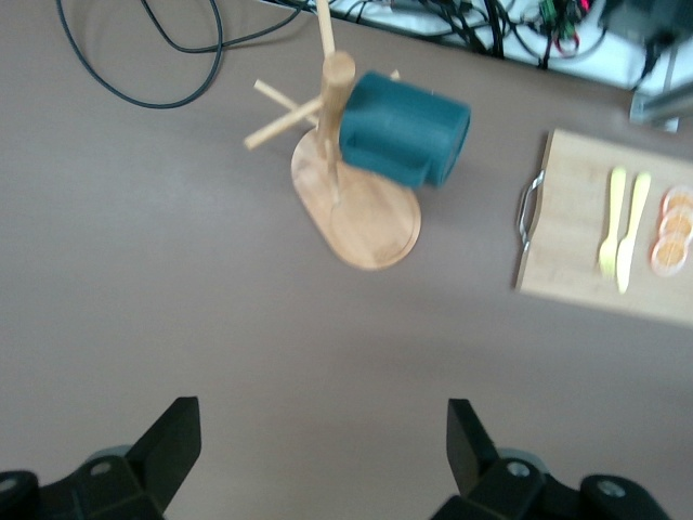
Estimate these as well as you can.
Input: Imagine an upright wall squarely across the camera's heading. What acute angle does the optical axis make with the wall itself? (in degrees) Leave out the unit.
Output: 6
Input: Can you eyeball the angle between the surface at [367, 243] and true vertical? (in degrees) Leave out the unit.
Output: 89
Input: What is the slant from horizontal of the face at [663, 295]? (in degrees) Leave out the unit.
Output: 2
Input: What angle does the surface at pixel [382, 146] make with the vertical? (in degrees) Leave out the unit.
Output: 42
